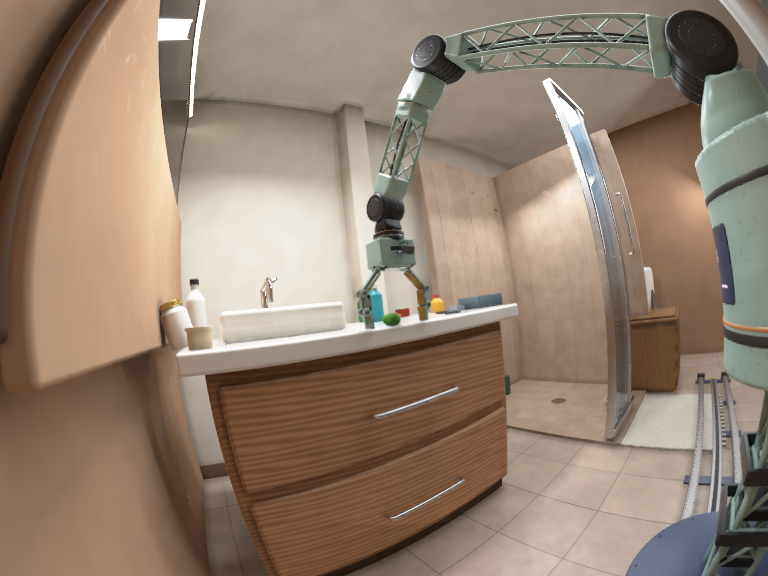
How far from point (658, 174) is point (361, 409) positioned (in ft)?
11.674

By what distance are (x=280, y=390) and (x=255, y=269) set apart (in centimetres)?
123.6

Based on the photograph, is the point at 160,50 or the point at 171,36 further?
the point at 171,36

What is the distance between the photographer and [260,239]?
1781 mm

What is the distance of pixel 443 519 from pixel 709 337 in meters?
3.132

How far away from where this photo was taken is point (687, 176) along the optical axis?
5.847 feet

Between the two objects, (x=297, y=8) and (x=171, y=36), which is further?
(x=297, y=8)

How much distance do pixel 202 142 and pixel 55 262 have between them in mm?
1951

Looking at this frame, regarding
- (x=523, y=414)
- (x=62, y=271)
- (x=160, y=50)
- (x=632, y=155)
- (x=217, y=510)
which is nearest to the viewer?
(x=62, y=271)

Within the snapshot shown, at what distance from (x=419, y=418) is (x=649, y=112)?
365.4 centimetres

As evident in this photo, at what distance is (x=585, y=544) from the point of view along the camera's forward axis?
0.602 m

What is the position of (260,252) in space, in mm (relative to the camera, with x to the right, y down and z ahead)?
(-774, -222, 1772)

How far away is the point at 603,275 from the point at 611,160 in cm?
136.2

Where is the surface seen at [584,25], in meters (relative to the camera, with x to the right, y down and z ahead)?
(1.317, -1.725, 1.116)

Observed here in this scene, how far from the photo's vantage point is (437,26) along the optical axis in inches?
52.16

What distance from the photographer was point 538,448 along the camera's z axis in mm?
1409

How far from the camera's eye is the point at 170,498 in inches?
23.92

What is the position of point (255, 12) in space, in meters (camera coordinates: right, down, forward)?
(-0.692, -1.484, 1.032)

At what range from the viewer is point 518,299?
277.8cm

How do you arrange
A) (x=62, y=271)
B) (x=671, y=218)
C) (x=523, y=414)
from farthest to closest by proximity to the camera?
(x=671, y=218) > (x=523, y=414) > (x=62, y=271)

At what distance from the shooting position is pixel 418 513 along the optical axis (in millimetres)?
851

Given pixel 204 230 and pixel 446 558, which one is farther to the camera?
pixel 204 230

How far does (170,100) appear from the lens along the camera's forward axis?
0.761 m
